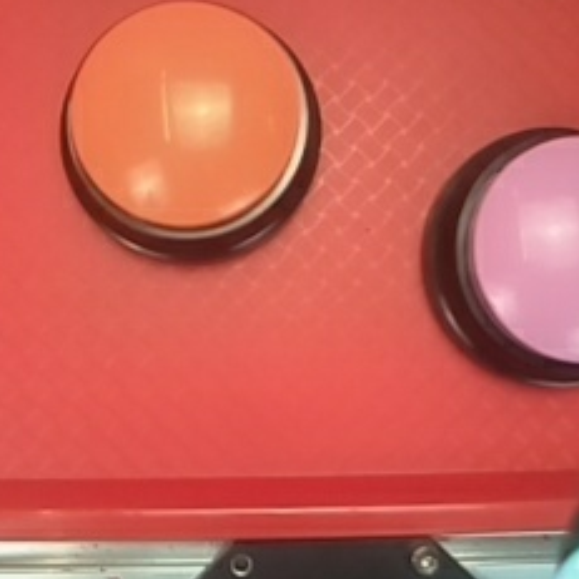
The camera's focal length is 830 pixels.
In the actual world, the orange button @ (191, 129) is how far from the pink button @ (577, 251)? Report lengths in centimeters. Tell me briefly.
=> 12.4 centimeters
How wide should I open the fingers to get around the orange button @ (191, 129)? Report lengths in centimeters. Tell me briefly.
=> 7.9 centimeters
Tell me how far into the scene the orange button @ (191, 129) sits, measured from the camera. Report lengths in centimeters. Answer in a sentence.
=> It's 25.4 centimeters away.
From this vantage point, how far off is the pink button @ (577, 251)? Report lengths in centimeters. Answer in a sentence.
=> Its depth is about 25.1 centimeters.
